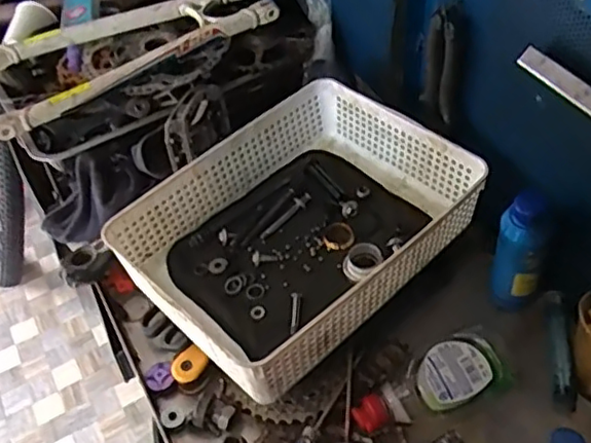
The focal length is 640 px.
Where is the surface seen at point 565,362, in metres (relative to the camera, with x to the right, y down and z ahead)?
(0.263, 0.137, 0.618)

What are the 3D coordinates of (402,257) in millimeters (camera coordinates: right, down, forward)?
(100, 34, 597)

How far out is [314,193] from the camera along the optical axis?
728 mm

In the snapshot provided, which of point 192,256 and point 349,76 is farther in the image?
point 349,76

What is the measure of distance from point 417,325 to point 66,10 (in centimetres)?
64.9

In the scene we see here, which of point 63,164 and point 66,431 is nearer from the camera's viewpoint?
point 63,164

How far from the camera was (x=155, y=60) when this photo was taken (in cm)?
79.2

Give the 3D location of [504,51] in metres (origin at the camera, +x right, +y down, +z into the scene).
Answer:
(0.195, -0.158, 0.596)

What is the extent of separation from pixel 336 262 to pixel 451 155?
16.6cm

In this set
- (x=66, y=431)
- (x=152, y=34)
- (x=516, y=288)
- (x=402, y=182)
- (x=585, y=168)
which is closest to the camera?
(x=585, y=168)

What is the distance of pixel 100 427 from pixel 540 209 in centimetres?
128.2

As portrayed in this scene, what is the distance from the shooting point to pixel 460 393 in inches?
22.99

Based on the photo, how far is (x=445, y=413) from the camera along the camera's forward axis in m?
0.604

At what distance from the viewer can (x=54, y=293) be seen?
1788 mm

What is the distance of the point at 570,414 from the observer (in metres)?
0.601

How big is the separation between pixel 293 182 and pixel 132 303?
0.232 metres

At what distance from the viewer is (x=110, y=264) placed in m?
0.732

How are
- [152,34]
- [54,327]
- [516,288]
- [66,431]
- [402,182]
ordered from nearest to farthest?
[516,288], [402,182], [152,34], [66,431], [54,327]

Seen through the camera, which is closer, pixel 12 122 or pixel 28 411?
pixel 12 122

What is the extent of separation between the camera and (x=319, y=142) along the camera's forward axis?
0.803 m

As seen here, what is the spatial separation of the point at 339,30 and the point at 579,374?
1.704 feet

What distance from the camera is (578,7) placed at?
19.25 inches
